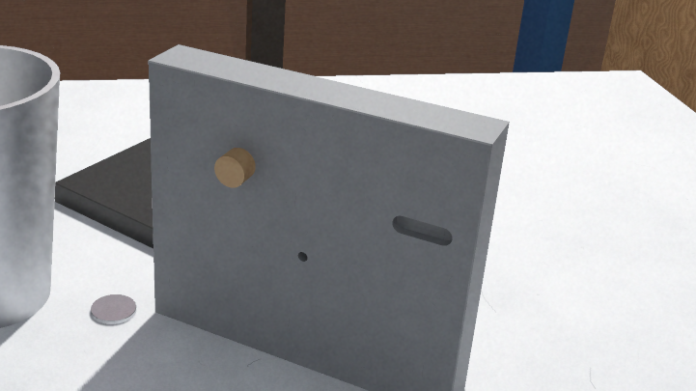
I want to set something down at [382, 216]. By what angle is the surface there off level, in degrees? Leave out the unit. 90
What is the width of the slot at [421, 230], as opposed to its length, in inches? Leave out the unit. 0.3
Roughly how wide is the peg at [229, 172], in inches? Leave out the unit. 0.5
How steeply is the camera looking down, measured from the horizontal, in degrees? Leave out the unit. 29
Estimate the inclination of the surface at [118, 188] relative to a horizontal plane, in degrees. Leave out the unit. 0
